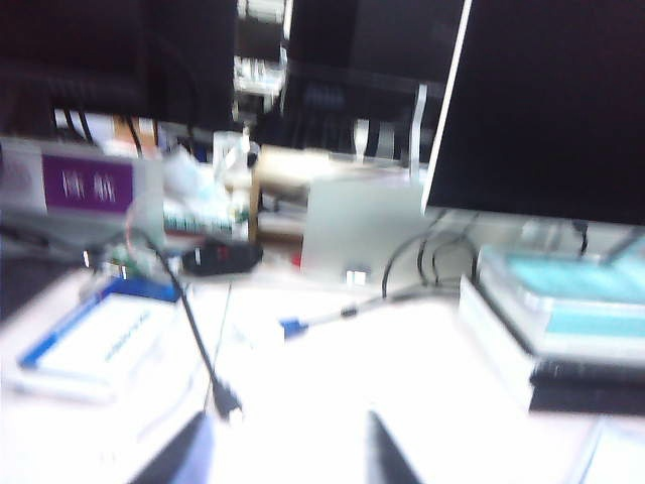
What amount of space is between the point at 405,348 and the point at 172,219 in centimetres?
37.9

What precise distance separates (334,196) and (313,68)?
23.8cm

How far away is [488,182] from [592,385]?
0.785 feet

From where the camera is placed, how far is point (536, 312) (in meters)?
0.505

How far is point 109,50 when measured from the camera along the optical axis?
1.277 ft

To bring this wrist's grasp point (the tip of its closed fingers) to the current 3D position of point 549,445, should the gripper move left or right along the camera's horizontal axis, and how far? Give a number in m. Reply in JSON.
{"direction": "right", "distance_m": 0.216}

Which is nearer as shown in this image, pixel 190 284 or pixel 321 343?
pixel 321 343

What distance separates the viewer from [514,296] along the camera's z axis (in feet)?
1.768

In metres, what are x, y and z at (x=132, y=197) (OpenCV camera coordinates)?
(-0.265, -0.062, 0.614)

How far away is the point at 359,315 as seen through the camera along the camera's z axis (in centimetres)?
61.0

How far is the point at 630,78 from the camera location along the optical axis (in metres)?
0.454

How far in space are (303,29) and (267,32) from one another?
3.325m

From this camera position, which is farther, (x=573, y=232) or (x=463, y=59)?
(x=573, y=232)

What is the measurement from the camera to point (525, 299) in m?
0.511

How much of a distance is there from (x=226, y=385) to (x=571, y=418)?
353 millimetres

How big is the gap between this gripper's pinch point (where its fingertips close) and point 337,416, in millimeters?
359

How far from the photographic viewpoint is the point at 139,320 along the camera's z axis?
1.620 ft

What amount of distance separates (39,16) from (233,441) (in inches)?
15.22

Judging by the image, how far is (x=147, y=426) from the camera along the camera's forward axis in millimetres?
390

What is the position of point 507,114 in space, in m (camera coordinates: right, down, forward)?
(0.174, -0.128, 0.455)

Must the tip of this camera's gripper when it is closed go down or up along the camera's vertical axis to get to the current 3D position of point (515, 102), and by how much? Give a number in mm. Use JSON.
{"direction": "up", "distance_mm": 176}

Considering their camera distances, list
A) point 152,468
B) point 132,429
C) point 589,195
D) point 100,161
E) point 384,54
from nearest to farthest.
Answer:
point 152,468 → point 132,429 → point 589,195 → point 100,161 → point 384,54

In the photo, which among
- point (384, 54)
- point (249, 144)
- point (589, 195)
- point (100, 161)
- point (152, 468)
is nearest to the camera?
point (152, 468)

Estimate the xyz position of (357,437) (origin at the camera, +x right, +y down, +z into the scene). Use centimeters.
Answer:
(2.3, 17.3, 41.1)

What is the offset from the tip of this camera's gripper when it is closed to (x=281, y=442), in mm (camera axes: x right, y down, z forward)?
(-33, 133, 299)

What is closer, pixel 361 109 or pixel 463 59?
pixel 463 59

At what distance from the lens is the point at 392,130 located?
80.7cm
